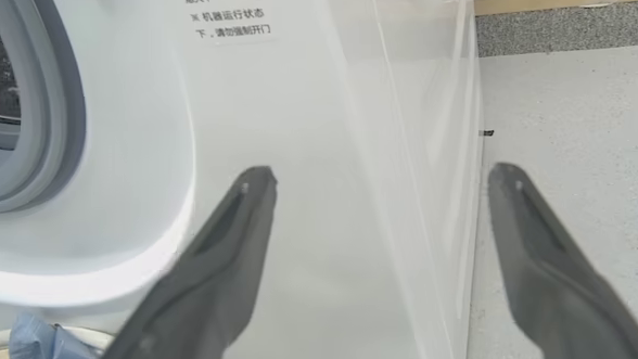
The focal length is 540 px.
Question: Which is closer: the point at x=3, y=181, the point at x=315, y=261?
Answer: the point at x=315, y=261

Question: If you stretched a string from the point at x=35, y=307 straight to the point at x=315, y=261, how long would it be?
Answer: 26.1 cm

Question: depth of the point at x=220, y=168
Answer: 25.5 cm

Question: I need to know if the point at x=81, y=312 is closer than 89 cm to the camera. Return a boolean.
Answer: true

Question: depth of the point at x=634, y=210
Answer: 59.3 cm

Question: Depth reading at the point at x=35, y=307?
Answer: 44.0 cm

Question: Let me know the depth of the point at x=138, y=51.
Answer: 24.1 cm

